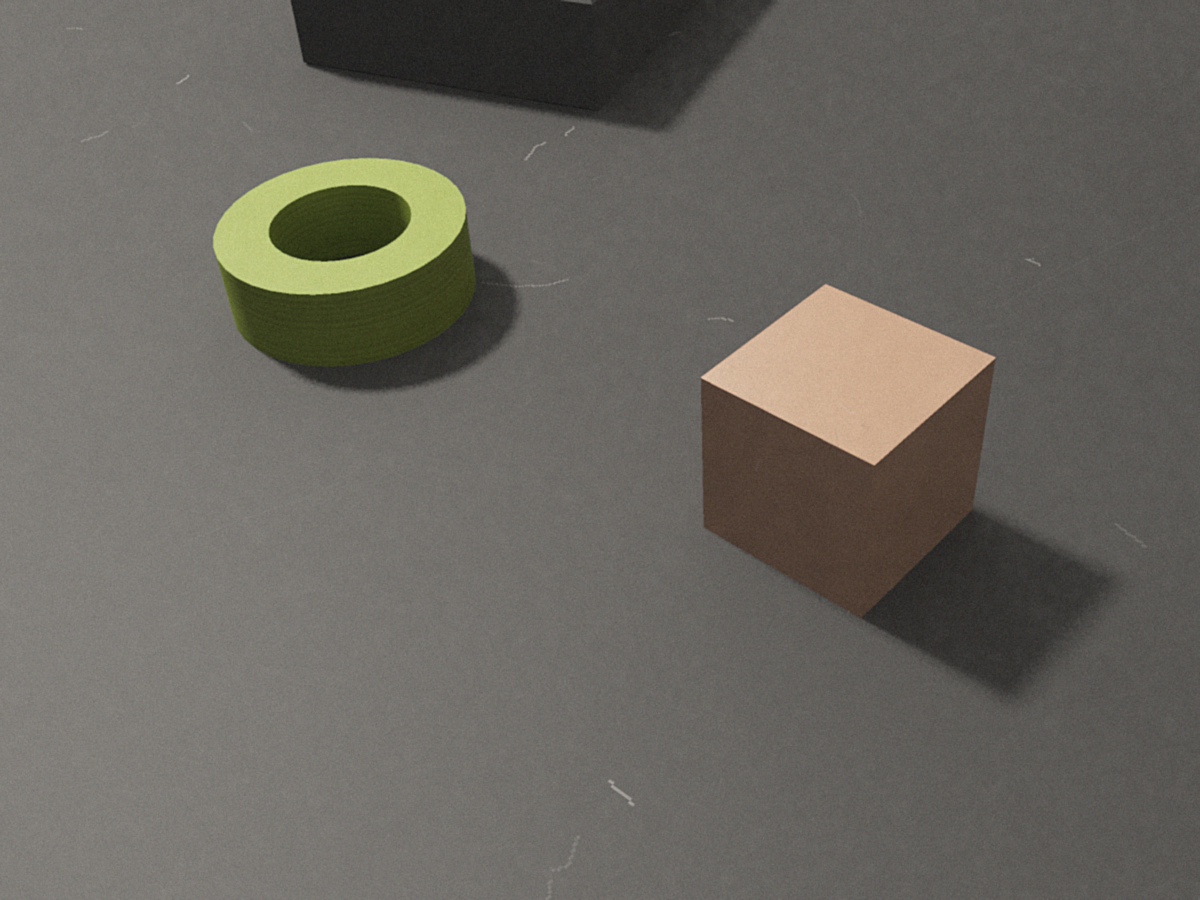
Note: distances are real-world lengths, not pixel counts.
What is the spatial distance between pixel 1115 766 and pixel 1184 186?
0.584 feet

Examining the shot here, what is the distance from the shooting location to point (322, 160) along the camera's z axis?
0.379 metres

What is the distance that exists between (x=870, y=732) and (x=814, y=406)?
0.053 metres

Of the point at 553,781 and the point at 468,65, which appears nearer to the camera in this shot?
the point at 553,781

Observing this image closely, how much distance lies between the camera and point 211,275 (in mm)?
340

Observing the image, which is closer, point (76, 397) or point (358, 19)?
point (76, 397)

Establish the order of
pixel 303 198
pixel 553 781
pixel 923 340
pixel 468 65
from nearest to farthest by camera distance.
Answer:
pixel 553 781, pixel 923 340, pixel 303 198, pixel 468 65

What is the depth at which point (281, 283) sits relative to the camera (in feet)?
0.989

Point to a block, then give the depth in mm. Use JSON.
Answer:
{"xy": [843, 445], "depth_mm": 227}

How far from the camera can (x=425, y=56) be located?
0.403 m

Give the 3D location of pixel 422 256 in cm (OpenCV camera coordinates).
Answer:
(-3.8, -4.1, 30.6)

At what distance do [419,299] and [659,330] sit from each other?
5.3cm

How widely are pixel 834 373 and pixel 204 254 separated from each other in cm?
17.6

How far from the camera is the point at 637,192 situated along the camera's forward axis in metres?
0.357

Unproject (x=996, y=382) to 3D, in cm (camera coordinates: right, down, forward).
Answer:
(8.1, -1.4, 29.2)

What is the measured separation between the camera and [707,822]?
217 mm

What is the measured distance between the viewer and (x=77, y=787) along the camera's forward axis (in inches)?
9.02

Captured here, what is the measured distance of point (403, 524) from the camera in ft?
0.889
